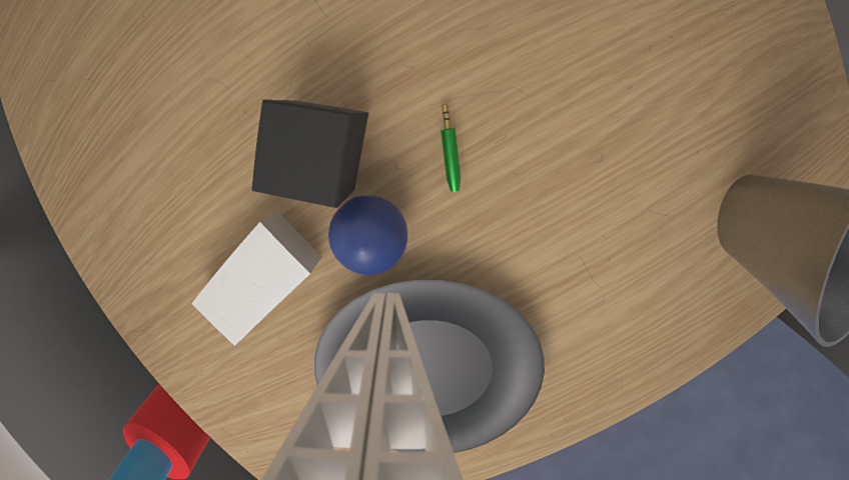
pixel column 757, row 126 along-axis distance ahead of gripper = 11.5 centimeters
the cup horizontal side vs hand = right
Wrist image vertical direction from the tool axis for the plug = up
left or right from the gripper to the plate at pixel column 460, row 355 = right
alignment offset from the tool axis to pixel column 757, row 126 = 25.2 centimeters to the right, 6.0 centimeters up
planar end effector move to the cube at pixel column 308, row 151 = 4.1 centimeters to the left, 3.2 centimeters up
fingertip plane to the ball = 7.9 centimeters
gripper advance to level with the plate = 10.7 centimeters
